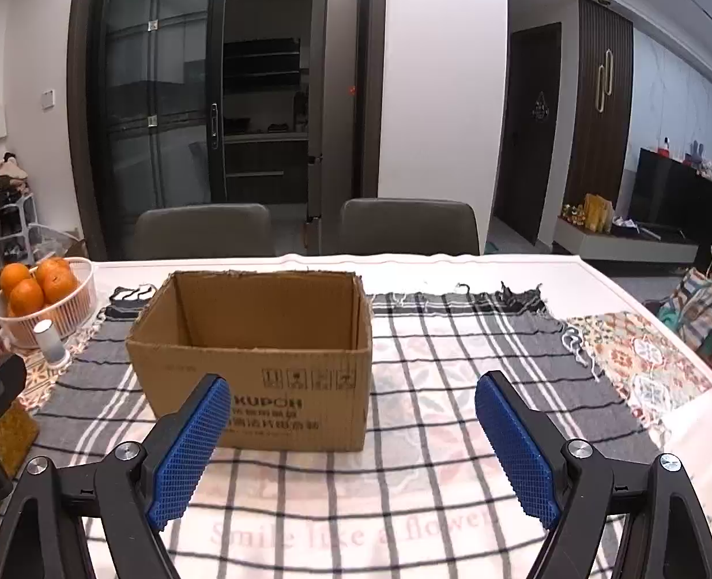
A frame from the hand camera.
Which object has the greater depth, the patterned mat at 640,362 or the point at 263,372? patterned mat at 640,362
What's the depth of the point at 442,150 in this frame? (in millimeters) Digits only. 1507
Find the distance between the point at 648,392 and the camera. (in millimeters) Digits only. 417
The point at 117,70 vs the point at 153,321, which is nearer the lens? point at 153,321
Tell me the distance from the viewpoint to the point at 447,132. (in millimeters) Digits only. 1469
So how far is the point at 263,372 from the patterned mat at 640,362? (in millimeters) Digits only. 630
